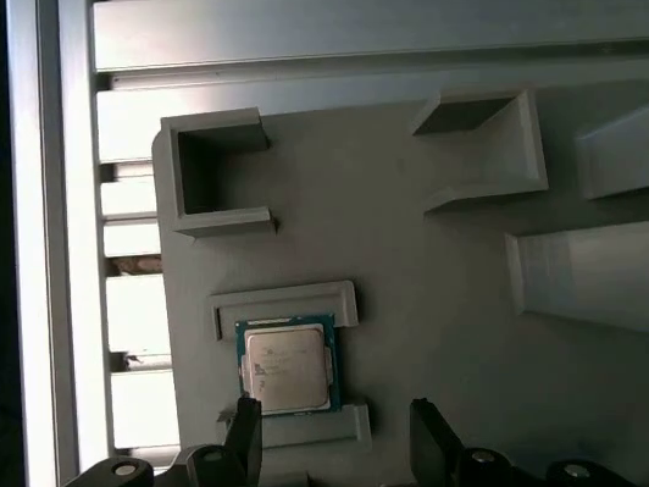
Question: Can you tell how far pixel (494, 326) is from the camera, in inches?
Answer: About 8 inches.

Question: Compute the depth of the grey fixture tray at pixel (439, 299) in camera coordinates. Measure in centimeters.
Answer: Around 20 centimeters.

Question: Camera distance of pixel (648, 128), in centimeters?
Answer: It's roughly 17 centimeters from the lens.

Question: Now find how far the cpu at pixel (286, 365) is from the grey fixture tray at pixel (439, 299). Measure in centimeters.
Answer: Close to 7 centimeters.

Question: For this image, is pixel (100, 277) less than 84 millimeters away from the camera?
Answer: nope

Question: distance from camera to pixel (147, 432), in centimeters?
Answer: Maybe 20 centimeters.

